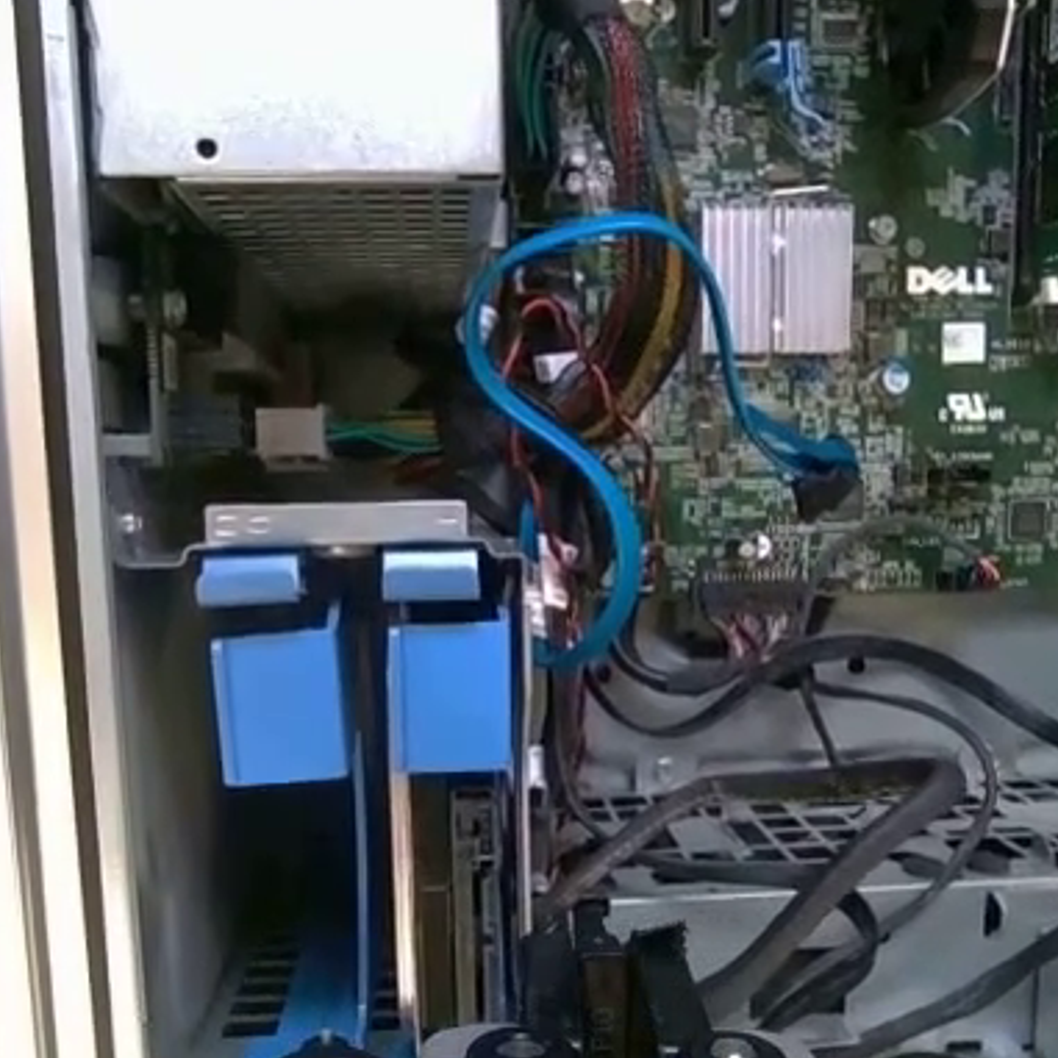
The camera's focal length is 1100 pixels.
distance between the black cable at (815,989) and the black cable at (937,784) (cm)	9.3
